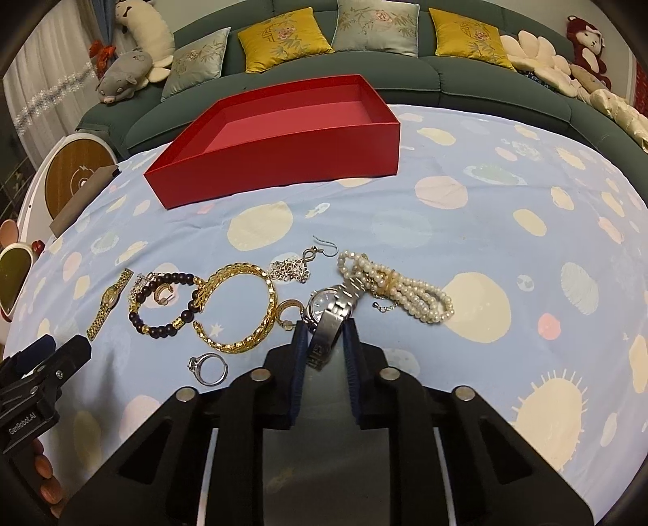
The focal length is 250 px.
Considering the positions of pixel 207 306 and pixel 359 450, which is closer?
pixel 359 450

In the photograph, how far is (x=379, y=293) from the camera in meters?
0.133

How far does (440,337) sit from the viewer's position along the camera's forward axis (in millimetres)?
116

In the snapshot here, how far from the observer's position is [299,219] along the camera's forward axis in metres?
0.182

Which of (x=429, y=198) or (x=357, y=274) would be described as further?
(x=429, y=198)

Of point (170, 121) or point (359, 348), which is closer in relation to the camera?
point (359, 348)

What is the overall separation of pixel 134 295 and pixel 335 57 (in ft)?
3.467

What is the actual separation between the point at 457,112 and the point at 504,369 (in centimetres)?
36.7

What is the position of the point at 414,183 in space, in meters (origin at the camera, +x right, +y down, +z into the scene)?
(0.076, -0.067, 0.194)

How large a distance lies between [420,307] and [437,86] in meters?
0.886

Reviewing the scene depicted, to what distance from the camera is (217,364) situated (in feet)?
0.403

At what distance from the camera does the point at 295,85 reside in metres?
0.318

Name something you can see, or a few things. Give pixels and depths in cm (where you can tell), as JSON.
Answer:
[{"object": "open red cardboard box", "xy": [280, 149], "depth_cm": 18.2}, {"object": "silver steel-band watch", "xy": [330, 313]}]

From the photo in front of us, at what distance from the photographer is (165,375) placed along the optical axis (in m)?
0.120

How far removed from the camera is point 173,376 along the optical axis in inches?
4.69

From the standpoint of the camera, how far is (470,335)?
113 mm

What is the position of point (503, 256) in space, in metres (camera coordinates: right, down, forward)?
(0.122, -0.004, 0.138)

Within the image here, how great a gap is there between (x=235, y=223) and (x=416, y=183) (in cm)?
15.3
